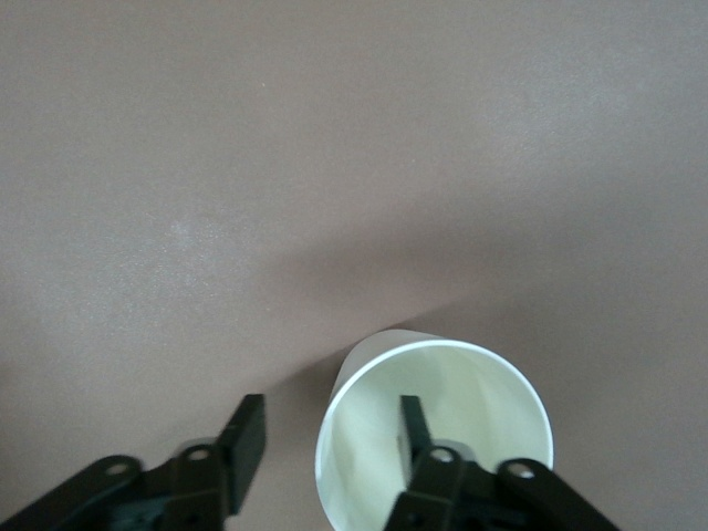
distance camera to the spot at (243, 157) - 21.0 cm.
distance from camera to the spot at (235, 219) - 21.0 cm.
the spot at (243, 157) ↔ the spot at (314, 79) distance - 5.2 cm.
the spot at (102, 121) distance from viewpoint - 20.4 cm.
the spot at (336, 153) depth from viewpoint - 21.3 cm.
